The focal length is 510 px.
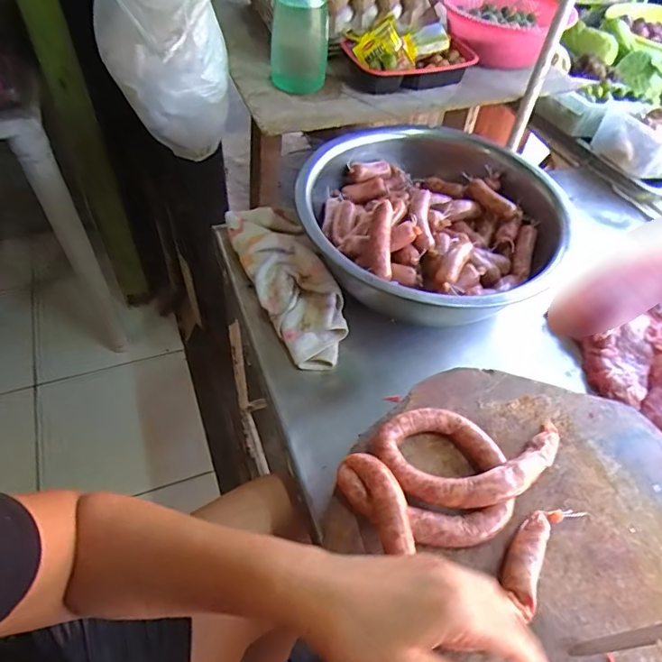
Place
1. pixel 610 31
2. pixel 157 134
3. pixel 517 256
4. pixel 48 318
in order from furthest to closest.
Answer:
1. pixel 48 318
2. pixel 610 31
3. pixel 157 134
4. pixel 517 256

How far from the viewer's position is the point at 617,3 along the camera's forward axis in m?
1.313

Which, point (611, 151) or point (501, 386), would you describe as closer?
point (501, 386)

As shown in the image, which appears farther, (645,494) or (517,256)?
(517,256)

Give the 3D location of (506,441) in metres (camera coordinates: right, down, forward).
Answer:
(0.174, 0.110, 0.504)

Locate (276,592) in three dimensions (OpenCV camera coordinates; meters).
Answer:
(-0.033, 0.156, 0.304)

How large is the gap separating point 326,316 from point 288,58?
494 millimetres

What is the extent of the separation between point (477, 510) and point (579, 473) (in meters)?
0.121

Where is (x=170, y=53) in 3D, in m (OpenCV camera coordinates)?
(-0.220, -0.380, 0.696)

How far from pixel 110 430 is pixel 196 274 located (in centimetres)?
52.8

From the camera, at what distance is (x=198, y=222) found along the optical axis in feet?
3.631

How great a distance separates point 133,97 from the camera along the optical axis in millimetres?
780

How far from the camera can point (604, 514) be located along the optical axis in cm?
46.6

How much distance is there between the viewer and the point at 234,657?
53.4 cm

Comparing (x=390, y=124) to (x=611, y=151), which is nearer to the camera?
(x=390, y=124)

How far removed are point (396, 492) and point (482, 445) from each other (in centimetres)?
10.8

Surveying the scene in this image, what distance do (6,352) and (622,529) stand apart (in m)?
1.473

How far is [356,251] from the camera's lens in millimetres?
657

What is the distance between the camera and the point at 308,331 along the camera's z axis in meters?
0.665

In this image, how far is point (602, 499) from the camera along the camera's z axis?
47.4 centimetres

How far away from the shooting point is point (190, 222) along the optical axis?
110.7 centimetres

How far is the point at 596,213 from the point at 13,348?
144.7 cm

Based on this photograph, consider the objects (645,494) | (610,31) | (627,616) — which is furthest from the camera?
(610,31)
